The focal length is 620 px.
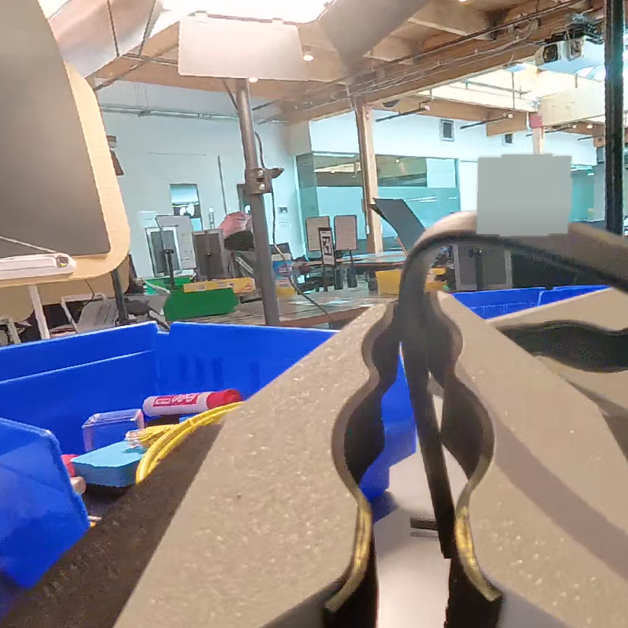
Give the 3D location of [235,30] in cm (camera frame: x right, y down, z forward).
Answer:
(-8.9, -36.8, 88.8)

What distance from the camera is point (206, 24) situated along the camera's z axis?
87.6cm

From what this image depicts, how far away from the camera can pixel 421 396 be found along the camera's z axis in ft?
0.45

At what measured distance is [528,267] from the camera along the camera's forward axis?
73.02 inches

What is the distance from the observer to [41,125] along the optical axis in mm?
699

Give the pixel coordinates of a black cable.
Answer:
[427, 434]

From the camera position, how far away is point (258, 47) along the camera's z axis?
90.0 centimetres

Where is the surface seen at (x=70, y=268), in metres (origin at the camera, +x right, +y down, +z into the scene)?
(-0.229, -0.038, 0.664)

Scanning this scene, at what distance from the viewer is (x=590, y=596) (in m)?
0.06

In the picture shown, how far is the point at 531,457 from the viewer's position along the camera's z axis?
0.08 metres

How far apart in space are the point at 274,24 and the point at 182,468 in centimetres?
91.3

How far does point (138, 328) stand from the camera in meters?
0.57
